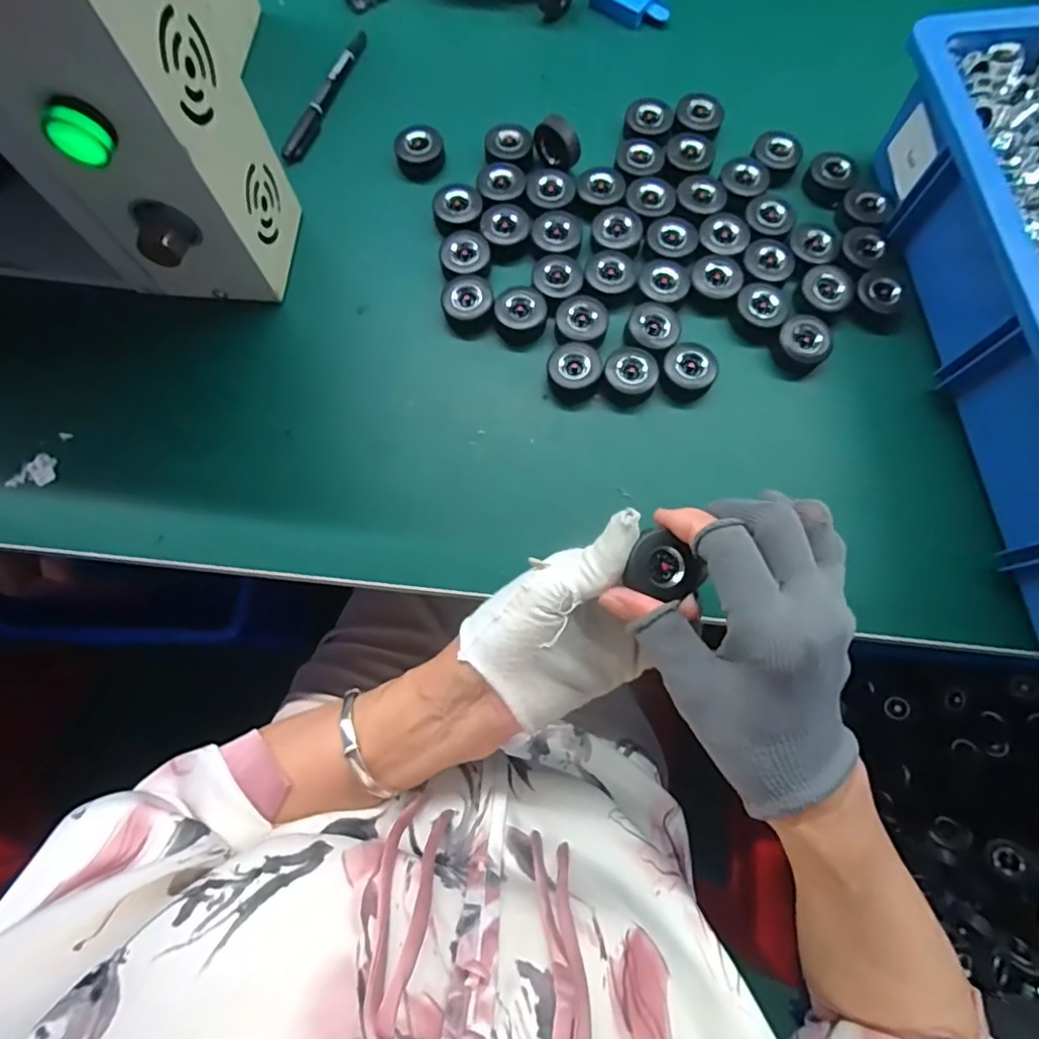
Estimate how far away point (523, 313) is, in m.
0.403
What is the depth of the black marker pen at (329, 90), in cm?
46.8
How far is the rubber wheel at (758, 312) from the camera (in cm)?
41.1
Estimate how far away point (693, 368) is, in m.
0.390
